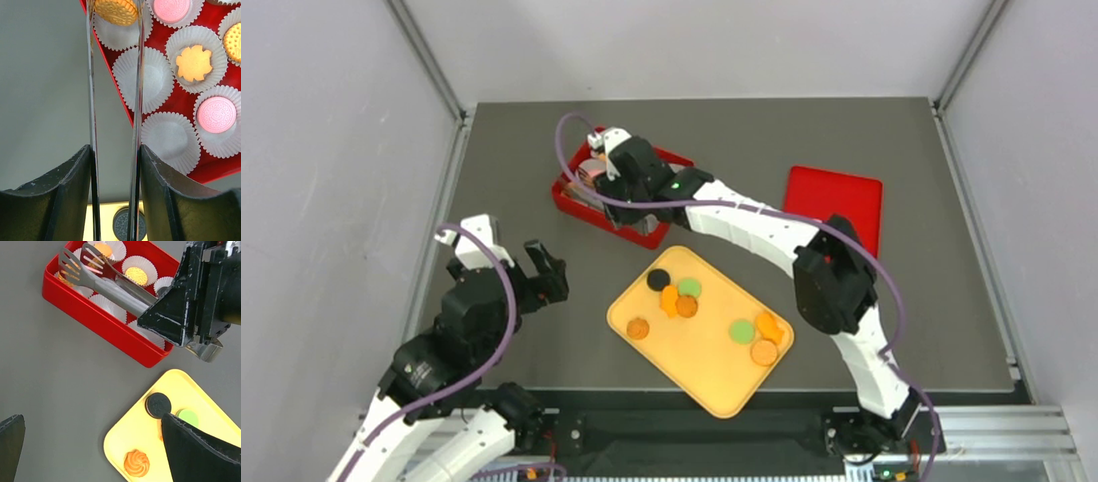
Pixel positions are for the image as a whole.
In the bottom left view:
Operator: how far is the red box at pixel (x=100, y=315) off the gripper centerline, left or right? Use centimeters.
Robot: right 1.2 cm
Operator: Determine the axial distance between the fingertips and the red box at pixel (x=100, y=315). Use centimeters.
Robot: 26.0 cm
